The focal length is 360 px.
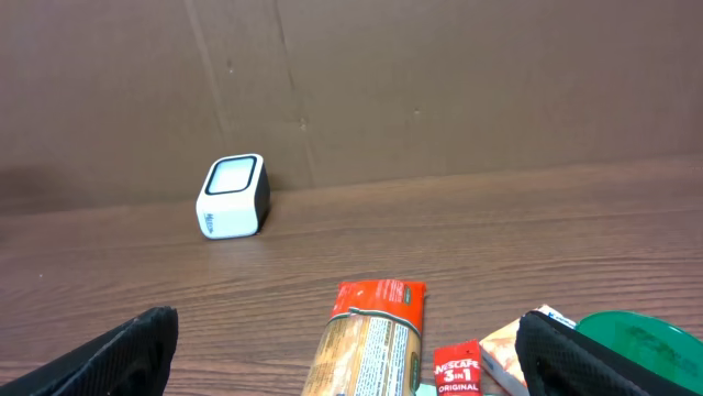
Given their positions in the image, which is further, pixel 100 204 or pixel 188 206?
pixel 100 204

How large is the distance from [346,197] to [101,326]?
14.52 inches

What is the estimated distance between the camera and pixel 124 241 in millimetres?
574

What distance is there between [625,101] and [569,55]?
11.3cm

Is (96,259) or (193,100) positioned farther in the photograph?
(193,100)

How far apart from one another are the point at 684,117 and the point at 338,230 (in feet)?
1.756

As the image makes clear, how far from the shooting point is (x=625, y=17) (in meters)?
0.475

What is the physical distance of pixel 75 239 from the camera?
0.613 m

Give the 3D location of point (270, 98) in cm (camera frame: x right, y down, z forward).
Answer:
(-13.0, -16.4, 59.7)

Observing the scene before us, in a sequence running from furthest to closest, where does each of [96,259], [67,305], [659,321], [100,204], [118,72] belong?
[100,204]
[118,72]
[96,259]
[67,305]
[659,321]

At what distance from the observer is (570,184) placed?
20.37 inches

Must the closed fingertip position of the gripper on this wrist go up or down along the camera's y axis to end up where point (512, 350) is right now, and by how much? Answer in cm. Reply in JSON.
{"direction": "down", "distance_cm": 7.7}

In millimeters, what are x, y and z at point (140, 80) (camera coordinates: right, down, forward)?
(-362, -201, 614)

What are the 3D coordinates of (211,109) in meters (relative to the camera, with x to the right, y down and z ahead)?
(-0.239, -0.152, 0.620)

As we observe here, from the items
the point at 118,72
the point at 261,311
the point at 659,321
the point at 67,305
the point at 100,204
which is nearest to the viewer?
the point at 659,321

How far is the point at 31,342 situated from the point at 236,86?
1.420ft

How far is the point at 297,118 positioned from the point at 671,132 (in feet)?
1.904

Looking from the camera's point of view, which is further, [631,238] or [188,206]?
[188,206]

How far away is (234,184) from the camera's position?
1.749ft

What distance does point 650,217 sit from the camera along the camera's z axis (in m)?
0.416

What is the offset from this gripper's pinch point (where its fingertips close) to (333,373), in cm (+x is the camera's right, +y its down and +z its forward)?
(-1.1, 9.2, 16.0)

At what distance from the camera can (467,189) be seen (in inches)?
21.82

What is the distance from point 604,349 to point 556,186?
1.691 feet

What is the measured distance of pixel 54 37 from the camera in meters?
0.600

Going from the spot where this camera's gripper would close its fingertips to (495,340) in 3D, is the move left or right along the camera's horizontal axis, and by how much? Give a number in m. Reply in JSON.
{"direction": "right", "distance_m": 0.112}

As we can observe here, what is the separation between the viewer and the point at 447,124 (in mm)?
576

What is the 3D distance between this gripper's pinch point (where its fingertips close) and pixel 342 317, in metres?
0.219
